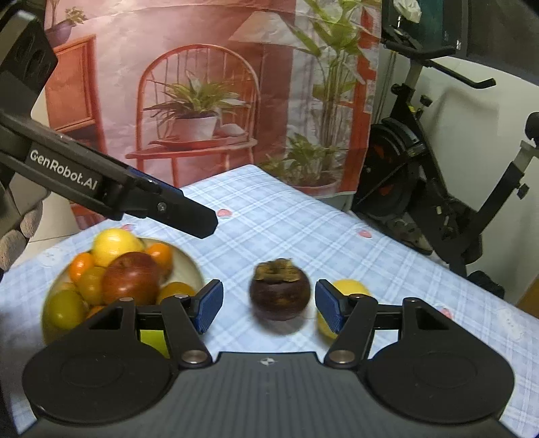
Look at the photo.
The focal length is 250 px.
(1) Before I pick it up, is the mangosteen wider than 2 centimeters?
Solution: yes
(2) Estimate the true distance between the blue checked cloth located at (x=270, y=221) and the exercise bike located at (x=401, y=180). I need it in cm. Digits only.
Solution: 86.7
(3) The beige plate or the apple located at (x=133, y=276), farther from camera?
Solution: beige plate
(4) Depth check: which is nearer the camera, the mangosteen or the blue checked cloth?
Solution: mangosteen
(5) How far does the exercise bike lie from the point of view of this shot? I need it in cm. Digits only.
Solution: 99.5
